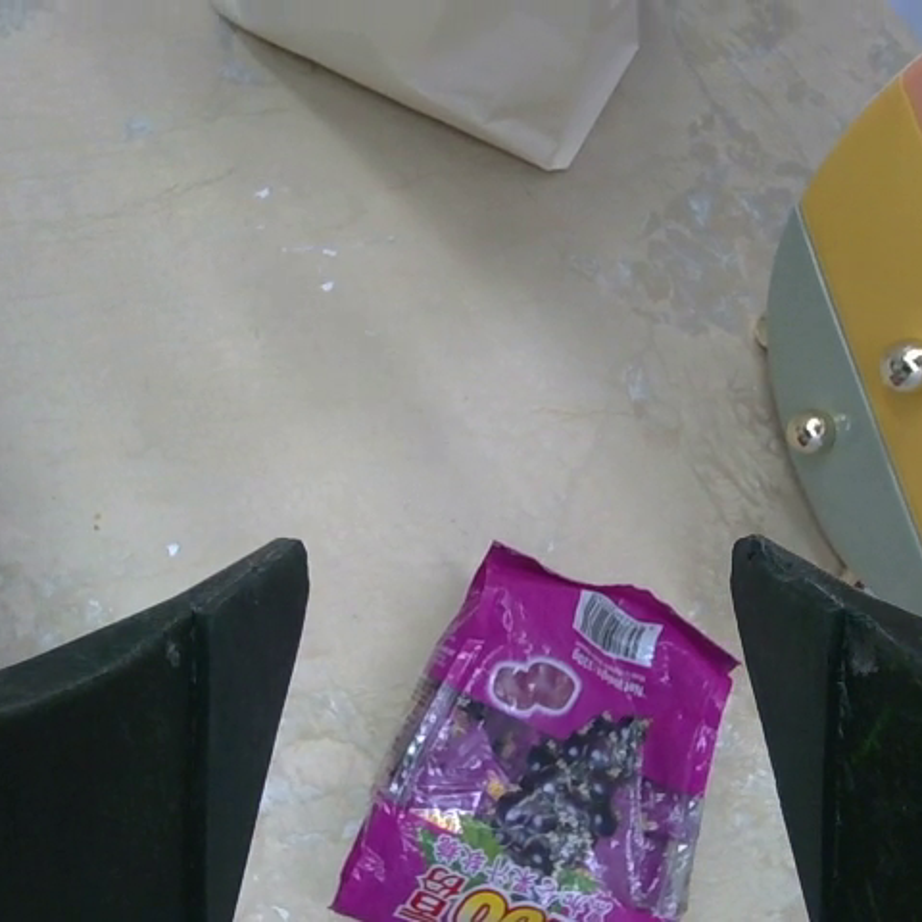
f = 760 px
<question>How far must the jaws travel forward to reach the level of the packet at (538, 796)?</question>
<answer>0.3 inches.</answer>
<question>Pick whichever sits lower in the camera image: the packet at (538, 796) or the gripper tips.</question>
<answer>The packet at (538, 796).</answer>
